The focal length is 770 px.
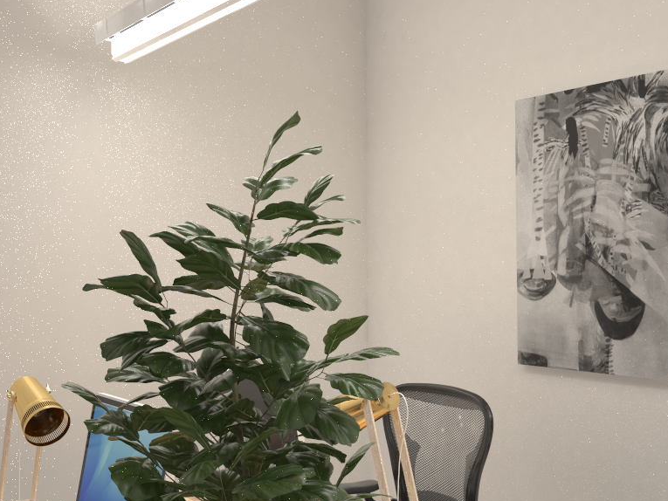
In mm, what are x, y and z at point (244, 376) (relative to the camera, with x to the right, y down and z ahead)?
(-130, 185, 1143)

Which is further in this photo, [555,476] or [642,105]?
[555,476]

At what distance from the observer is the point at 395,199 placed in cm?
413

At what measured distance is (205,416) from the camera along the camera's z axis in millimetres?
1141

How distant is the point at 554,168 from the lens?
328 cm

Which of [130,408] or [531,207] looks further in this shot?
[531,207]

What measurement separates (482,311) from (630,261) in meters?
0.83

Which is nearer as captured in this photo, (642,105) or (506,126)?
(642,105)

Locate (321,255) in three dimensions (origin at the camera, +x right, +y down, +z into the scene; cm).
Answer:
(-2, 1, 105)

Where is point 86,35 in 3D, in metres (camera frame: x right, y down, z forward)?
(-1.05, -0.92, 3.35)

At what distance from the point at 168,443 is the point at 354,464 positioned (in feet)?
0.98

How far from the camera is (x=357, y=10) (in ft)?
14.1

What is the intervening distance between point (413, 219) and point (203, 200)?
1088mm

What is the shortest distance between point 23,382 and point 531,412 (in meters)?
2.12

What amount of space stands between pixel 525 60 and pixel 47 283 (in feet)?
7.47

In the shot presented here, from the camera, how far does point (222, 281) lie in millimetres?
1154

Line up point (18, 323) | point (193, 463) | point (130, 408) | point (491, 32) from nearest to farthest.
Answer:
point (193, 463)
point (130, 408)
point (18, 323)
point (491, 32)

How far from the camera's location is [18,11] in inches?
125

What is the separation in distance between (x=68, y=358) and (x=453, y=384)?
5.82ft

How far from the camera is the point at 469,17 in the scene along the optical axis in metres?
3.74

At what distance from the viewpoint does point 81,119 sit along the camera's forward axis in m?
3.33

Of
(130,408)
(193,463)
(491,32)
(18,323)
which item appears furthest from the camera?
(491,32)

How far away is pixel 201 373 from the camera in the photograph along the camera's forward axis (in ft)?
4.33
